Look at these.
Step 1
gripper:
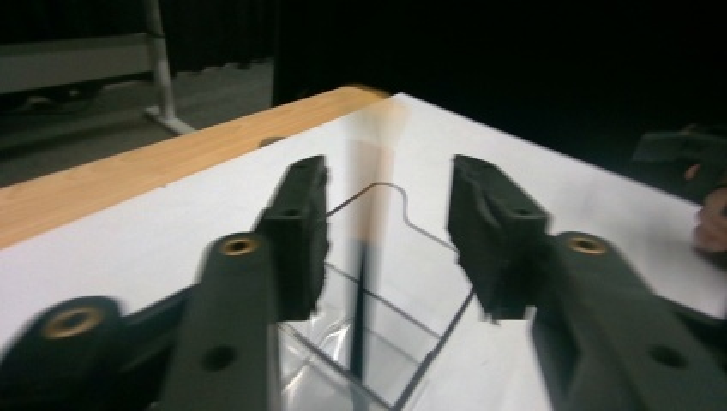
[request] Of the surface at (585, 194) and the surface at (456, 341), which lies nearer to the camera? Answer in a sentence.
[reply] Of the surface at (585, 194) and the surface at (456, 341), the lower depth value goes to the surface at (456, 341).
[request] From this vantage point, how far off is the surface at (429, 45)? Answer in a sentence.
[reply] The depth at the surface at (429, 45) is 107.3 cm.
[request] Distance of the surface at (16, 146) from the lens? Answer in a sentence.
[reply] In this image, the depth of the surface at (16, 146) is roughly 138.6 cm.
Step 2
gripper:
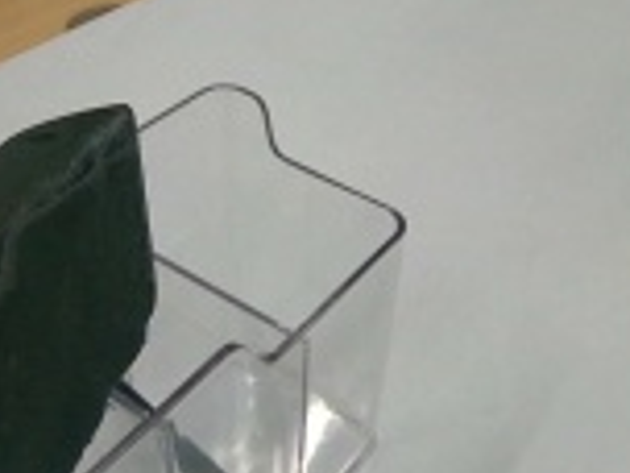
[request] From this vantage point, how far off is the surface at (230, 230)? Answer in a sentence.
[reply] From the viewpoint of this photo, the surface at (230, 230) is 25.4 cm away.
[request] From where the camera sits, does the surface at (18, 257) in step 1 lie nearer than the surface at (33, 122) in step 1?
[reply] yep
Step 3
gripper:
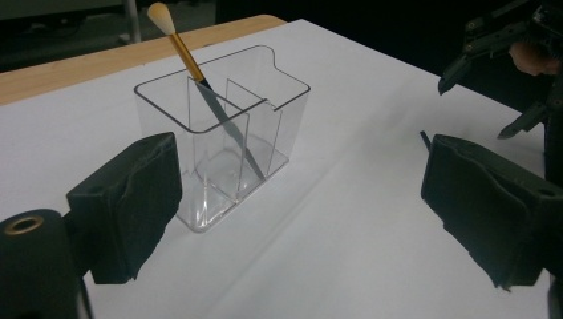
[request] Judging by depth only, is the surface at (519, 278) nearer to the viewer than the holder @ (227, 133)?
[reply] yep
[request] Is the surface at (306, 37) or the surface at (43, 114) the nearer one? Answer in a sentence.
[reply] Of the surface at (306, 37) and the surface at (43, 114), nearest the camera position is the surface at (43, 114).
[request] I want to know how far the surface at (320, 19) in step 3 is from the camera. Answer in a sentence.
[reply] The surface at (320, 19) in step 3 is at a depth of 116.7 cm.
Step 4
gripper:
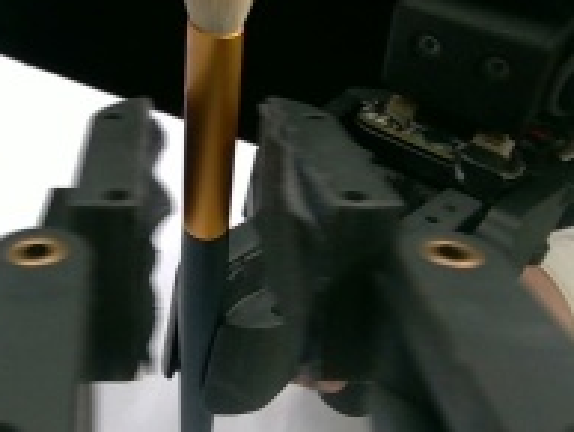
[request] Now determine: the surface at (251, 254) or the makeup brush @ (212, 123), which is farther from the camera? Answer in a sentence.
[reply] Checking the surface at (251, 254) against the makeup brush @ (212, 123), the farther from the camera turns out to be the surface at (251, 254).
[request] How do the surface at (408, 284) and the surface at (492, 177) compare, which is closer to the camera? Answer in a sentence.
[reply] Weighing the surface at (408, 284) against the surface at (492, 177) for camera distance, the nearer is the surface at (408, 284).
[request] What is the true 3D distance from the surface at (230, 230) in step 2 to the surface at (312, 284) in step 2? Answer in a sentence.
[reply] A straight line from the surface at (230, 230) in step 2 to the surface at (312, 284) in step 2 would be 2.8 cm long.
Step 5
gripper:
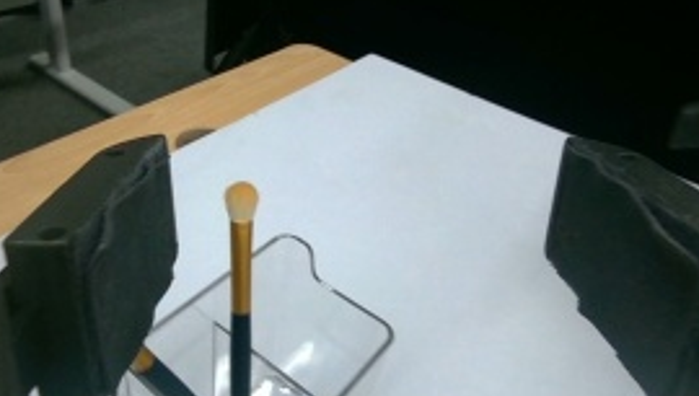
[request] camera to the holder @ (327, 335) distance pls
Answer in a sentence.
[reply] The distance between the camera and the holder @ (327, 335) comes out to 24.4 cm.
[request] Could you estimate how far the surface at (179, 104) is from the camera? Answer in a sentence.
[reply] Looking through the camera, the surface at (179, 104) is about 53.5 cm away.
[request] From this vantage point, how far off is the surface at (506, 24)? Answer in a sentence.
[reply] From the viewpoint of this photo, the surface at (506, 24) is 104.4 cm away.
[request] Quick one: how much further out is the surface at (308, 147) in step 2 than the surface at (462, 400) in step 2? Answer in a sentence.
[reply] How much farther the surface at (308, 147) in step 2 is than the surface at (462, 400) in step 2 from the camera: 10.1 cm.
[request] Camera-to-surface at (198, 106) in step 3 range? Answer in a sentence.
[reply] The distance between the camera and the surface at (198, 106) in step 3 comes out to 21.8 cm.
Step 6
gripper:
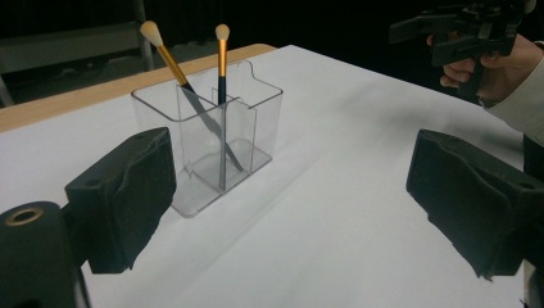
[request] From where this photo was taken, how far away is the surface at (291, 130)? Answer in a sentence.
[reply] The distance between the camera and the surface at (291, 130) comes out to 38.6 cm.
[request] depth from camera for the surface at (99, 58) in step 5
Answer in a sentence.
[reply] Measured from the camera, the surface at (99, 58) in step 5 is 190.8 cm away.
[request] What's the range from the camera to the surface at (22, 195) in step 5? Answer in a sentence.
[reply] The distance between the camera and the surface at (22, 195) in step 5 comes out to 40.0 cm.
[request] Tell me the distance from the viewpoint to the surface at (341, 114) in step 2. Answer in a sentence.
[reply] The depth of the surface at (341, 114) in step 2 is 40.8 cm.
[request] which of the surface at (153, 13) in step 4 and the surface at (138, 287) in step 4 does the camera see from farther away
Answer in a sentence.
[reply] Depth comparison of the surface at (153, 13) in step 4 and the surface at (138, 287) in step 4: the farther is the surface at (153, 13) in step 4.
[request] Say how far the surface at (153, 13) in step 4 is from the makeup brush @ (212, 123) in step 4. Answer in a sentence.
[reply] The real-world distance between the surface at (153, 13) in step 4 and the makeup brush @ (212, 123) in step 4 is approximately 97.9 cm.
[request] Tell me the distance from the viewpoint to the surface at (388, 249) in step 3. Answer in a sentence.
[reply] The surface at (388, 249) in step 3 sits 24.6 cm from the camera.
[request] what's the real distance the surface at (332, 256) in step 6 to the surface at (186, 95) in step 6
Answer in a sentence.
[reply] In the real scene, the surface at (332, 256) in step 6 and the surface at (186, 95) in step 6 are separated by 18.5 cm, point to point.
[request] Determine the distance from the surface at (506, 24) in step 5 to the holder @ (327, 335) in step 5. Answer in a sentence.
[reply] The real-world distance between the surface at (506, 24) in step 5 and the holder @ (327, 335) in step 5 is approximately 93.4 cm.
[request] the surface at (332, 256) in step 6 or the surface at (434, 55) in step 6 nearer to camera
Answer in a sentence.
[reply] Comparing the surface at (332, 256) in step 6 with the surface at (434, 55) in step 6, the nearer to the camera is the surface at (332, 256) in step 6.
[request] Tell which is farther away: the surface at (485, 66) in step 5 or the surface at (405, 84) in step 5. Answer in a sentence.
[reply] Comparing the surface at (405, 84) in step 5 and the surface at (485, 66) in step 5, the more distant object is the surface at (485, 66) in step 5.
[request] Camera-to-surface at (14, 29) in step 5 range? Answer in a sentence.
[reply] Relative to the camera, the surface at (14, 29) in step 5 sits at a depth of 198.4 cm.
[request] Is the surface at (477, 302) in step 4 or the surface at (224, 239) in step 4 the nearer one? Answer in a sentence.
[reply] The surface at (477, 302) in step 4 and the surface at (224, 239) in step 4 differ in depth, and the closer of them is the surface at (477, 302) in step 4.
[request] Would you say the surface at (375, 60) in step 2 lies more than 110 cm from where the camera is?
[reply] nope
